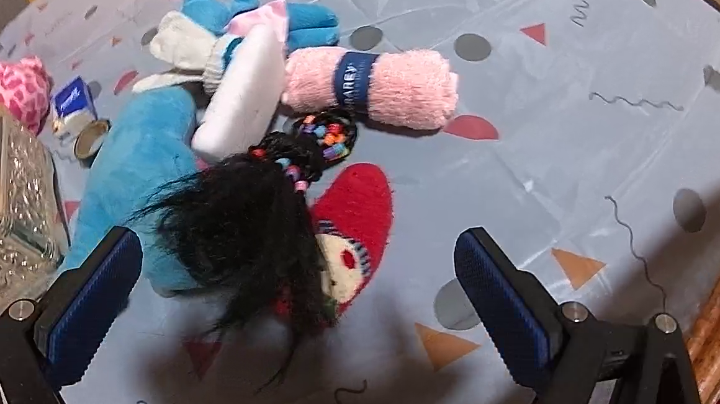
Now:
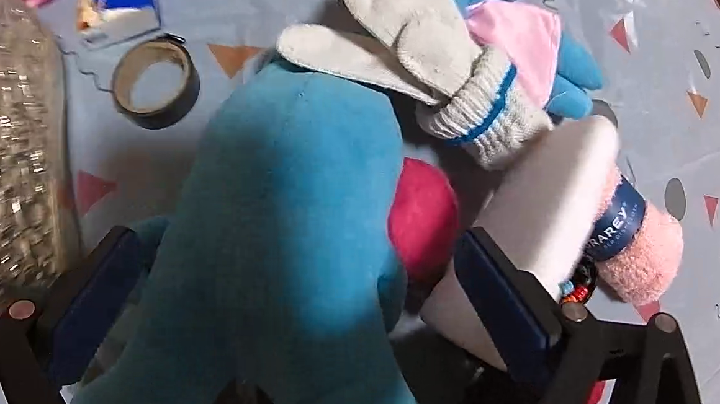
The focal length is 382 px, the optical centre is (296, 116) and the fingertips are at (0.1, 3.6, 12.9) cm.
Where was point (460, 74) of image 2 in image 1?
[206, 55]
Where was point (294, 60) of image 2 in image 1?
[135, 91]
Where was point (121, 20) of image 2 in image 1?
[73, 120]
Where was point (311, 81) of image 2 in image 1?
[143, 95]
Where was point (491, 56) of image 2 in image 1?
[220, 39]
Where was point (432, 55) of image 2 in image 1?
[188, 54]
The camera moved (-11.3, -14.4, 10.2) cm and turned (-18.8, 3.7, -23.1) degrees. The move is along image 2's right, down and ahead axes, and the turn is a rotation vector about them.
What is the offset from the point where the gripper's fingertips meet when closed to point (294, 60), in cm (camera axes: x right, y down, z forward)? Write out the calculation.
Match in image 1: (135, 91)
Lens distortion: small
Without the rotation = (135, 91) rotated by (18.8, -3.7, 23.1) degrees = (139, -121)
Disparity in y = -121 - 60 = -181 px
Pixels from centre = -121 - 116 = -237 px
Depth = (focal length · move down - pixels from centre · move ahead) / disparity = (382 · (-14.4) - (-237) · 10.2) / (-181) = (-5500.8 - (-2417.4)) / (-181) = -3083.4 / (-181) = 17.0 cm
Right of the camera = (x - centre x) · depth / focal length = (294 - 296) · 17.0 / 382 = -0.1 cm
Down from the camera = (y - centre y) · depth / focal length = (60 - 116) · 17.0 / 382 = -2.5 cm
From the fingertips = (right, down, depth) - fingertips = (-0.1, -2.5, 17.0) - (0.1, 3.6, 12.9) = (-0.2, -6.1, 4.1) cm
Between the fingers? no
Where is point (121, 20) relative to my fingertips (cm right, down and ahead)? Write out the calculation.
Match in image 1: (73, 120)
Lens distortion: too large to triangulate
Depth ≈ 20.6 cm
Right of the camera ≈ -10.5 cm
Down from the camera ≈ -5.8 cm
From the fingertips = (right, down, depth) - fingertips = (-10.5, -5.8, 20.6) - (0.1, 3.6, 12.9) = (-10.6, -9.4, 7.7) cm
Between the fingers? no
